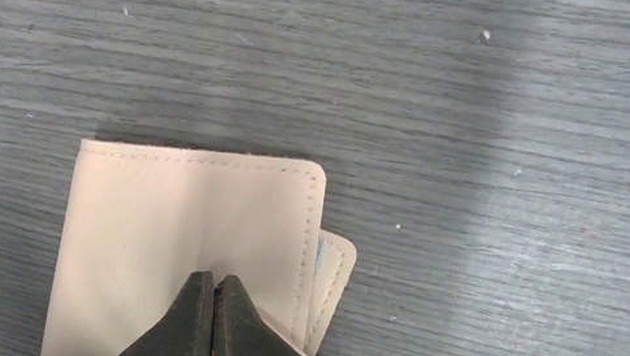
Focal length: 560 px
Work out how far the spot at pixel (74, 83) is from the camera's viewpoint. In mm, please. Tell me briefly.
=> The range from the camera to the spot at pixel (74, 83) is 158 mm.
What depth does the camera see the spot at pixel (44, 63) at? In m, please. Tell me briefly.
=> The spot at pixel (44, 63) has a depth from the camera of 0.159 m.
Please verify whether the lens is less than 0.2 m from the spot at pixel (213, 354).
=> Yes
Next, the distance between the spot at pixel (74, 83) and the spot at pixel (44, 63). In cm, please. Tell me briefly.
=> Going straight from the spot at pixel (74, 83) to the spot at pixel (44, 63) covers 1.1 cm.
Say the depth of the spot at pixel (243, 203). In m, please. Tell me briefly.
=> The spot at pixel (243, 203) lies at roughly 0.149 m from the camera.
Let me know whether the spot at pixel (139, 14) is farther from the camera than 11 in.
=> No
